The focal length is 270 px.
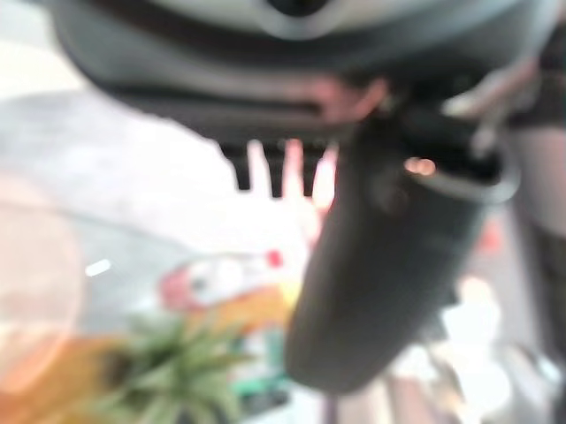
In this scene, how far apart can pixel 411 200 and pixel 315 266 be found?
3.7 centimetres

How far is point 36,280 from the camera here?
0.272 metres

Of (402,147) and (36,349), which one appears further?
(36,349)

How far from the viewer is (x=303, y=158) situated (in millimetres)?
115

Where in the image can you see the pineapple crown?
(177,379)

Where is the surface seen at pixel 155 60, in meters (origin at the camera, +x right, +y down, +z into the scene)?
(-0.025, -0.029, 0.048)

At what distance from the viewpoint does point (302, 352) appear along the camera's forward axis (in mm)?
93

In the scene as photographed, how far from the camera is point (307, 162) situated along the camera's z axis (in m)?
0.115

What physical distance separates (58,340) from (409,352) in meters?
0.278

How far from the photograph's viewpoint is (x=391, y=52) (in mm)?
46

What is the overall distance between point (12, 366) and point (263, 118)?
270 millimetres

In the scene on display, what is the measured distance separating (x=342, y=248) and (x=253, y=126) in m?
0.038

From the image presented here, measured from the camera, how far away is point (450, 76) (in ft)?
0.169

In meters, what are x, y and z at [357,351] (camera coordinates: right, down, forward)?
(0.019, 0.039, 0.081)

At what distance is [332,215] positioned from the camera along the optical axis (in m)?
0.073

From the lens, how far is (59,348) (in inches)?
8.28

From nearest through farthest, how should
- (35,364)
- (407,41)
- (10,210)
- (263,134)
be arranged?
(407,41) < (263,134) < (35,364) < (10,210)

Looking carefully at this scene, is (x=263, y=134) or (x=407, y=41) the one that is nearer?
(x=407, y=41)
